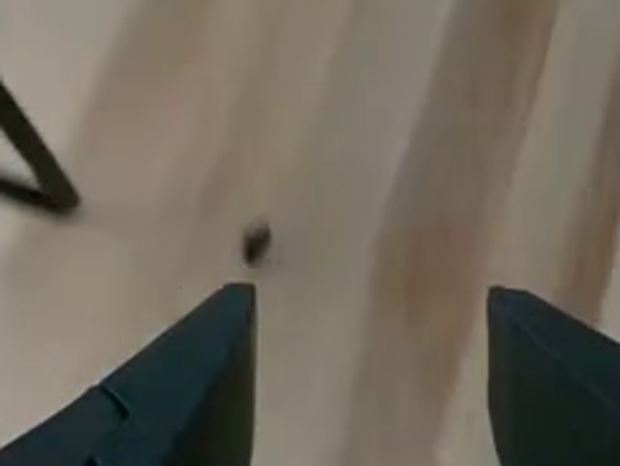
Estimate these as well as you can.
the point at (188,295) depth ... 320mm
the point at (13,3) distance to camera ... 367mm
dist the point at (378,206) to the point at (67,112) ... 138mm
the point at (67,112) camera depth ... 348mm
